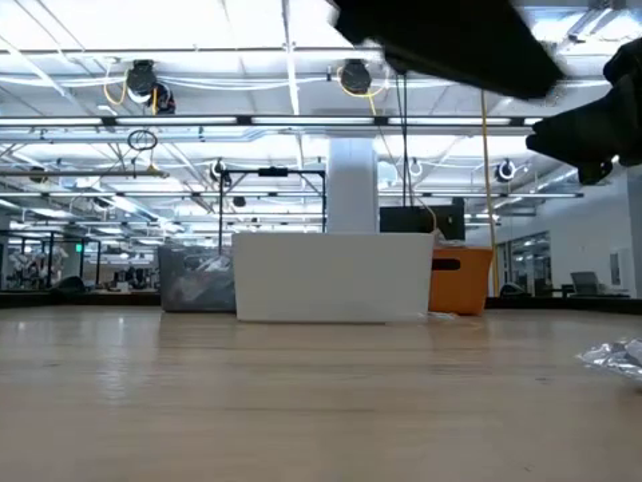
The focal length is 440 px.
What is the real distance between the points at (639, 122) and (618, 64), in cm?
10.1
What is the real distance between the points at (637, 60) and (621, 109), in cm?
6.2
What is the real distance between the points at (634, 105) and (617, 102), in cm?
1.9
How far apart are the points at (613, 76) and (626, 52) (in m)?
0.032
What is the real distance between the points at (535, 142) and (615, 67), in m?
0.104
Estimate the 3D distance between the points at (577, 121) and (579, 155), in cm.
5.2
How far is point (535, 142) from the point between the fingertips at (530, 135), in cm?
1.6
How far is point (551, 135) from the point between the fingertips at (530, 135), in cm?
2.3
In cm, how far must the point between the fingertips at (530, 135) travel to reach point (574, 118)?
4.0
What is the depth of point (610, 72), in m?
0.436
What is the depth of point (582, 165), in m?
0.427
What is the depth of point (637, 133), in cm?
35.5
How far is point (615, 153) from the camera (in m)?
0.424
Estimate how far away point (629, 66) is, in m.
0.408
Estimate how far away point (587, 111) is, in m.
0.387
